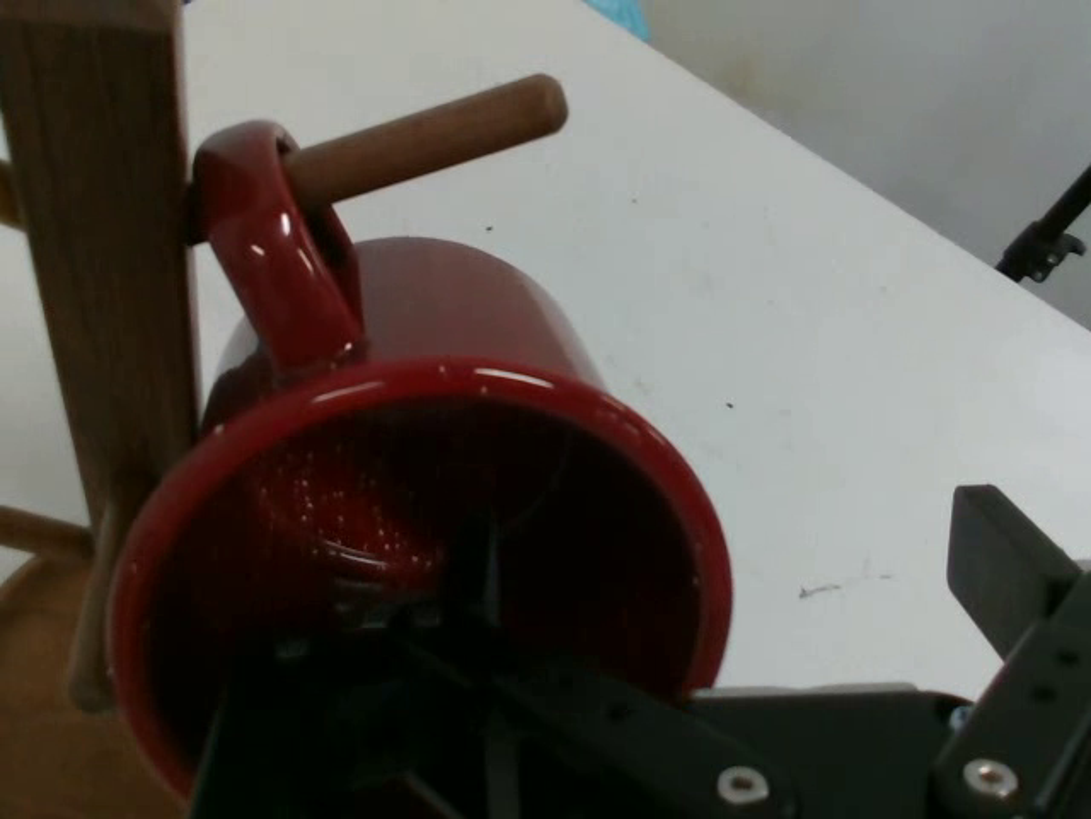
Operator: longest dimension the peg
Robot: About 4.5cm.
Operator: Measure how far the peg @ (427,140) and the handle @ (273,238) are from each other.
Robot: About 2.7cm.
